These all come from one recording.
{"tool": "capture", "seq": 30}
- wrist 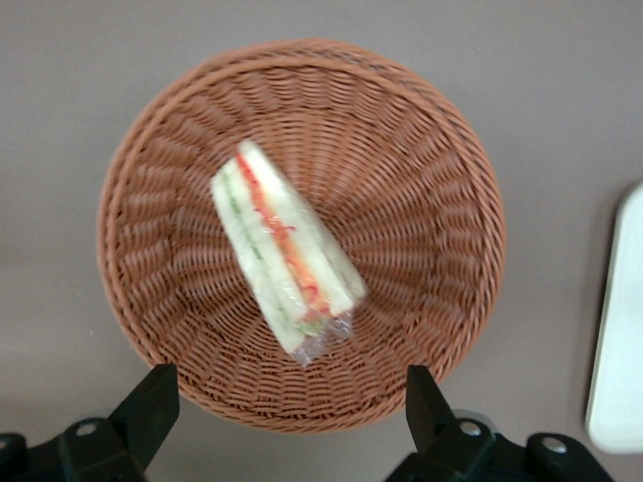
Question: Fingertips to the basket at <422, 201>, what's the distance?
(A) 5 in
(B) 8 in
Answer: (B) 8 in

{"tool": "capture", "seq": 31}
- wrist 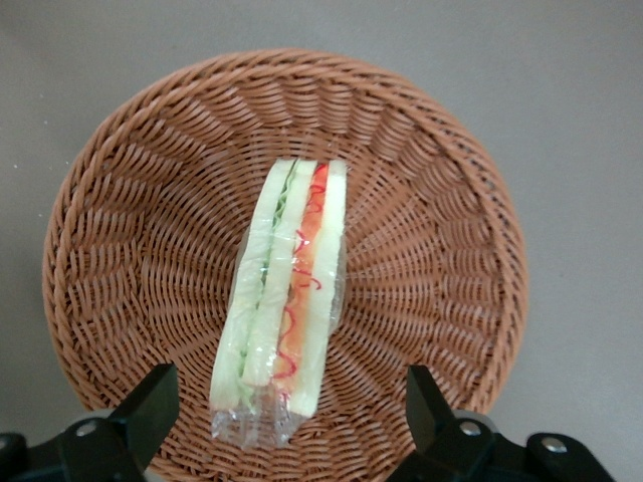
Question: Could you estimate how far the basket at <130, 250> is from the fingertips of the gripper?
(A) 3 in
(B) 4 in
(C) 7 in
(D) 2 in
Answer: (C) 7 in

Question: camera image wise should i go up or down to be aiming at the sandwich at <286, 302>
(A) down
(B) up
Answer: (B) up

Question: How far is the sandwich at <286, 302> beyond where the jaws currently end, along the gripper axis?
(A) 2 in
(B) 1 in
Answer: (B) 1 in

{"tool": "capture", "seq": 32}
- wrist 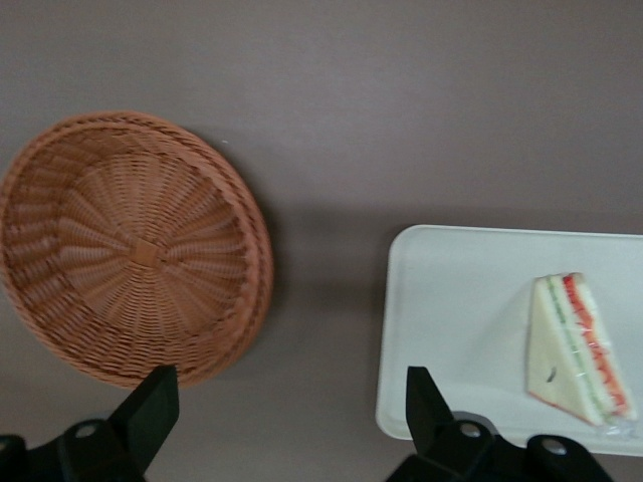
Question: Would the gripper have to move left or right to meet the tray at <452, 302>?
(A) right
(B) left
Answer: (A) right

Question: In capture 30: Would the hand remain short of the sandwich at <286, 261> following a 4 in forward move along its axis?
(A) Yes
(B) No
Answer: (B) No

